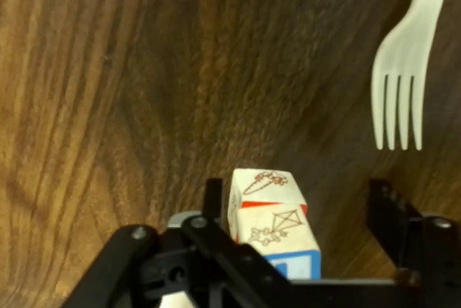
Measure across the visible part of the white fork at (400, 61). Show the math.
True size ≈ 2.5 cm
Edge pixels: (374, 57), (427, 65)
Size in the image = sqrt((427 - 374)^2 + (65 - 57)^2) = 54 px
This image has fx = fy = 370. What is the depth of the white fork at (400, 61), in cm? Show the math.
Depth = focal length * true size / size in the image = 370 * 2.5 / 54 = 17.1 cm
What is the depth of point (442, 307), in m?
0.08
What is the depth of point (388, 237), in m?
0.14
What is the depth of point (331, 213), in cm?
20.3
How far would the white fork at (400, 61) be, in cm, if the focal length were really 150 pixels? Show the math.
Depth = focal length * true size / size in the image = 150 * 2.5 / 54 = 6.9 cm
